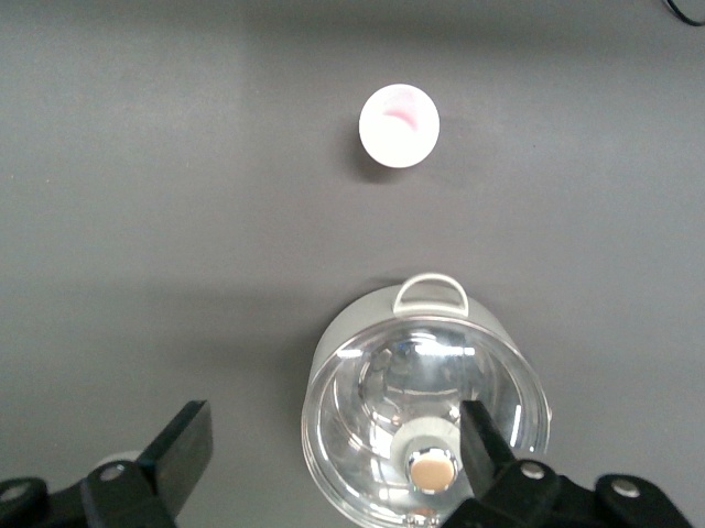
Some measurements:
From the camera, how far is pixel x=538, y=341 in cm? approx. 53.5 cm
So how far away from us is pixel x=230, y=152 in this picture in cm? approx. 49.7 cm
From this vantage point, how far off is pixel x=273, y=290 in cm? approx. 52.8 cm
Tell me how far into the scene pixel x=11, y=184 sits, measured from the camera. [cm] approx. 50.8 cm
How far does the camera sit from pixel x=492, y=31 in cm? approx. 46.8 cm
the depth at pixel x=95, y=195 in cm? approx. 50.9 cm
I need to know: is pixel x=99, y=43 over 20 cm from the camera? yep
